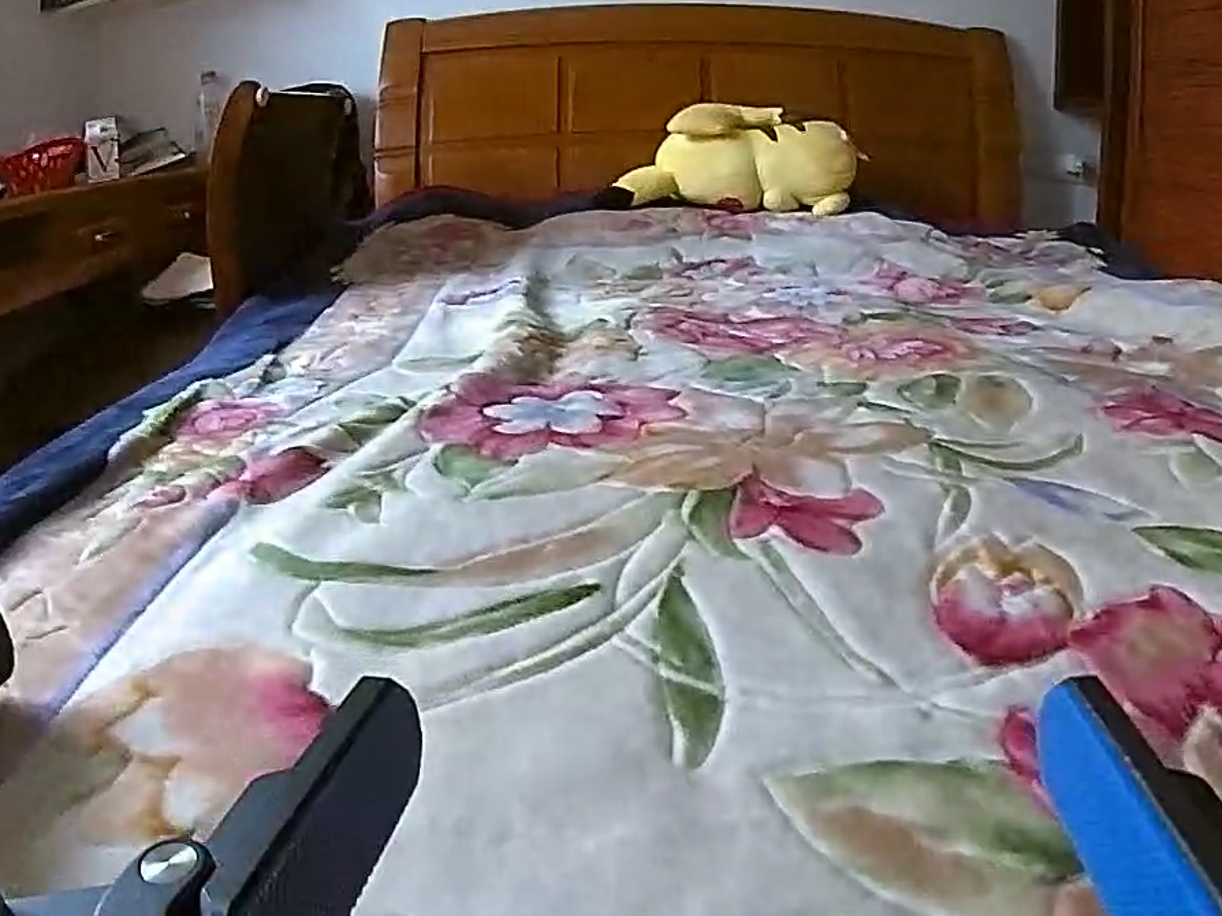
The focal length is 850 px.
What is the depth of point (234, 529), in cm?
46.0
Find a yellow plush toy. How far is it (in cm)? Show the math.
Position in the image: (721, 149)
Opposite edges: (656, 153), (856, 163)
Apparent span = sqrt((856 - 656)**2 + (163 - 153)**2) = 200 px
Real span ~ 38.4 cm
Distance from the camera = focal length * real span / apparent span = 850 * 38.4 / 200 = 163.2 cm
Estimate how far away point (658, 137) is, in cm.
171.0
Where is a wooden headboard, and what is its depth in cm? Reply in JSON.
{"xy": [531, 105], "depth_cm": 165.9}
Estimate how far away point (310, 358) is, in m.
0.851
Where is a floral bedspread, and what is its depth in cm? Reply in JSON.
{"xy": [729, 537], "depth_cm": 47.3}
